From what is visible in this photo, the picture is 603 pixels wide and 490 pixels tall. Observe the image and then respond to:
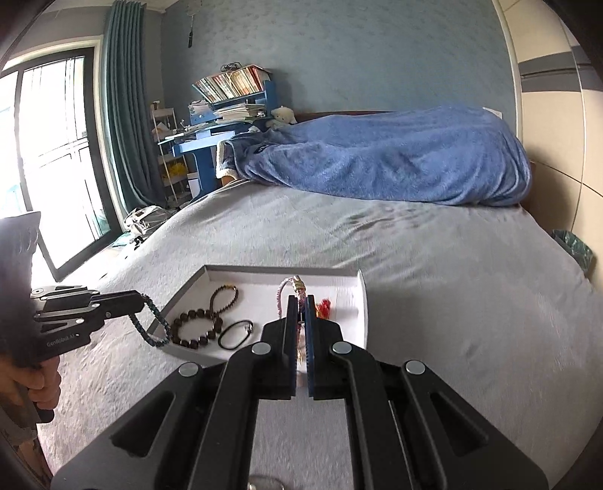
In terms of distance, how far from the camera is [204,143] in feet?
4.699

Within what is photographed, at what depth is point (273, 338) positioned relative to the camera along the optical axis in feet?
0.288

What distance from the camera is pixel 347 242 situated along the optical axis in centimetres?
51.2

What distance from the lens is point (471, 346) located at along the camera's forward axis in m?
0.228

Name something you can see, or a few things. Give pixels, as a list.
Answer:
- blue beaded bracelet (151, 323)

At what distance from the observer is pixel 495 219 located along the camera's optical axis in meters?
0.552

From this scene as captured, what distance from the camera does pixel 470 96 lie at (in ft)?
3.347

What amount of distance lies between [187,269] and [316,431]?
0.421 m

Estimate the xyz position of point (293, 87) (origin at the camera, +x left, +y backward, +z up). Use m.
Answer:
(0.039, -1.443, 1.200)

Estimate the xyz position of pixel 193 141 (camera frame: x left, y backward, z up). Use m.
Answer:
(0.769, -1.446, 0.779)

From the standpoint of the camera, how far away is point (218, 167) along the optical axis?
1.029m

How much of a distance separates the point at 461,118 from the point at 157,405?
1185 millimetres

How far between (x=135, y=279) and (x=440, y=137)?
1106 millimetres

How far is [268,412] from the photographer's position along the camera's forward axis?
20.4 centimetres

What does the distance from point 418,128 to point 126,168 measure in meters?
2.079

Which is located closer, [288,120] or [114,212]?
[288,120]

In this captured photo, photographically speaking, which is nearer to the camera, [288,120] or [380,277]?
[380,277]

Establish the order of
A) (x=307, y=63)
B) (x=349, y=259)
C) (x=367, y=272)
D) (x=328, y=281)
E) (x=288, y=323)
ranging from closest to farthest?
(x=288, y=323), (x=328, y=281), (x=367, y=272), (x=349, y=259), (x=307, y=63)
